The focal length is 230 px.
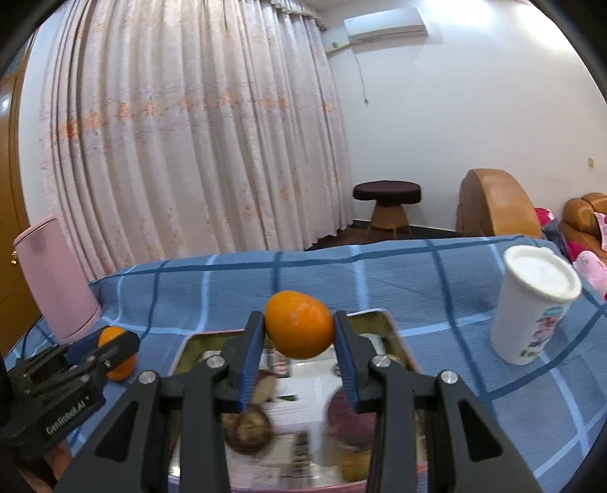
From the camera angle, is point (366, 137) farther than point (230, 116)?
Yes

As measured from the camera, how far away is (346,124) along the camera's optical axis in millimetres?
2147

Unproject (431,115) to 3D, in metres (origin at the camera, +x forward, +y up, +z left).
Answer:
(1.615, 1.374, -1.290)

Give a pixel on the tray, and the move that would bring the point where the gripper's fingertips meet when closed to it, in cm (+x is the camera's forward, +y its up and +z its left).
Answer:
[379,317], offset (7.6, -1.8, -7.8)

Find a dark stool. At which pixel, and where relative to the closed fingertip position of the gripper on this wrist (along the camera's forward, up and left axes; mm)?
(387, 204), offset (1705, 500, -773)

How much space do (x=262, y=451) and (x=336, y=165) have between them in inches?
91.29

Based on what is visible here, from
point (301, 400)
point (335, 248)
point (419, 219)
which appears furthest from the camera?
point (419, 219)

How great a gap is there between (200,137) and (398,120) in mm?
1855

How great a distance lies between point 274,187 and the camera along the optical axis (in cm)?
154.6

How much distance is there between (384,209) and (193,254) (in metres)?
1.532

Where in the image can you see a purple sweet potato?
(351,421)

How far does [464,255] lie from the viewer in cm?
24.7

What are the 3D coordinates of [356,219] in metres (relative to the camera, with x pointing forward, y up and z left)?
(2.558, 0.452, -0.686)

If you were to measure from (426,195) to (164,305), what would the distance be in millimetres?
2436

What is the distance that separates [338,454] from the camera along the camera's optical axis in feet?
0.409

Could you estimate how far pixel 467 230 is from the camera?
4.225 ft

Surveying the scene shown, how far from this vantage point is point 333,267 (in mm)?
286

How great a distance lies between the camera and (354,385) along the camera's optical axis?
0.227 feet

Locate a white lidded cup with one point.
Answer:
(531,303)

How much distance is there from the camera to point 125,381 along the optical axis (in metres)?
0.198

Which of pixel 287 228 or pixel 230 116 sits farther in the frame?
pixel 287 228
